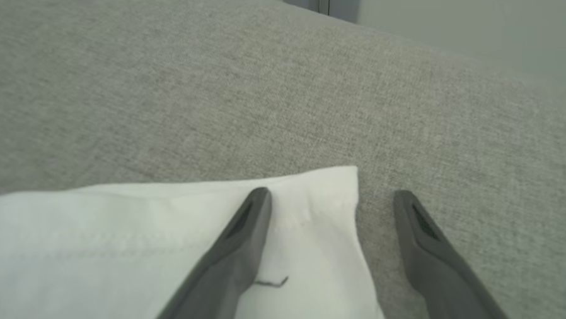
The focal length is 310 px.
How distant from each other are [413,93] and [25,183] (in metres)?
0.153

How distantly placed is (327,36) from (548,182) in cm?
11.9

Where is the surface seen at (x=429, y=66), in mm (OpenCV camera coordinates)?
(71, -45, 145)

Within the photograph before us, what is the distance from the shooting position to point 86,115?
5.08 inches

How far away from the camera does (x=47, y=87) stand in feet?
0.450

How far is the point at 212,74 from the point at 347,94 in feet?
0.199

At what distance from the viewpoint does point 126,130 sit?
0.125 m

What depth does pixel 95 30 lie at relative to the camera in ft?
0.520

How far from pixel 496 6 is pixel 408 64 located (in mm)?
309

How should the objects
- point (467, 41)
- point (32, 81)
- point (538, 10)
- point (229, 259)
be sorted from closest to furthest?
point (229, 259)
point (32, 81)
point (538, 10)
point (467, 41)

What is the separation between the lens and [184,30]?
16.1 centimetres

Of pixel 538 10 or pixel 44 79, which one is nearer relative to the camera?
pixel 44 79

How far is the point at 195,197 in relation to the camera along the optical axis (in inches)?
4.32

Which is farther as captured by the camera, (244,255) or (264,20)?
(264,20)

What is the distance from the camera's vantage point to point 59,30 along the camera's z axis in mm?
158

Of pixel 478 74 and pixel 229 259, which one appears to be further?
pixel 478 74

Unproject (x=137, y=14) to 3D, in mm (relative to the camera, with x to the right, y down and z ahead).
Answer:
(-73, -74, 168)

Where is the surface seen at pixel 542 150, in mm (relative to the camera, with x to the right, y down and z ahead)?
(107, -4, 116)

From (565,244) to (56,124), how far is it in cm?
19.2

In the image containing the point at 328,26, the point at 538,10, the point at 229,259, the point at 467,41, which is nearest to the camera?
the point at 229,259

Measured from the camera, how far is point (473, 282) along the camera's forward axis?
0.211 feet

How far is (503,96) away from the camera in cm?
13.4

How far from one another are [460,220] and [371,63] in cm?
8.4
